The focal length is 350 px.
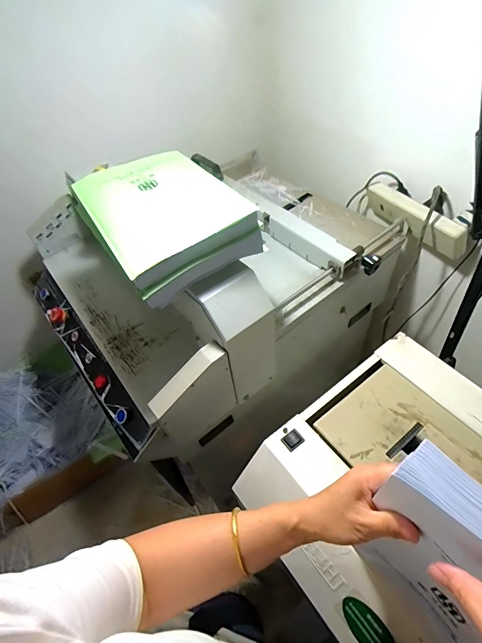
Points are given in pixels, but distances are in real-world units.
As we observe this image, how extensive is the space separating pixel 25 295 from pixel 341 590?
138.8 centimetres

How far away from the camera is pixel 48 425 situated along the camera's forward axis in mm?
1352

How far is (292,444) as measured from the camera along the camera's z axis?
0.57m

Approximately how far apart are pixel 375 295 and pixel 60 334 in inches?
33.49

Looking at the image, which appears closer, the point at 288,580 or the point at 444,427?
the point at 444,427

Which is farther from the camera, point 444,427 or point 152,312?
point 152,312

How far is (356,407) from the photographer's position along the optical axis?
1.965ft

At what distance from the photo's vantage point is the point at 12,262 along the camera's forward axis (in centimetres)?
121.8

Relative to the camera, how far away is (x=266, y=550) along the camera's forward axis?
363 millimetres

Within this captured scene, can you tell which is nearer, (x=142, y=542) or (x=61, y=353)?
(x=142, y=542)

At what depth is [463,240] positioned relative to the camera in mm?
794

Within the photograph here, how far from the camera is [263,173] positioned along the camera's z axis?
3.741 ft

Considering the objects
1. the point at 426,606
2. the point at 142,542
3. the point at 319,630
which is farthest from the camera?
the point at 319,630

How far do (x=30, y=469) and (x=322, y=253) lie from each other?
4.332 ft

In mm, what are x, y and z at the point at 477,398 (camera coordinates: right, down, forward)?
(405, 131, 605)

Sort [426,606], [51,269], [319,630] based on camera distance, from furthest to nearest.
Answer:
[319,630] > [51,269] > [426,606]

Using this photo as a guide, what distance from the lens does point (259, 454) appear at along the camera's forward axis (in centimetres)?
59.7

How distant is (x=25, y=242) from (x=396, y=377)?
116.4cm

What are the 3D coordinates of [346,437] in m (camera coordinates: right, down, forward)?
(0.171, 0.189, 0.576)

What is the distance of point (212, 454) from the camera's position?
0.99 m

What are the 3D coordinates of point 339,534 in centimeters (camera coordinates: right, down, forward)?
(9.6, 20.8, 34.5)

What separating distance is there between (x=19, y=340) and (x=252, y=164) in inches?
46.81

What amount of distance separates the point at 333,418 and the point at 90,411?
1.16m
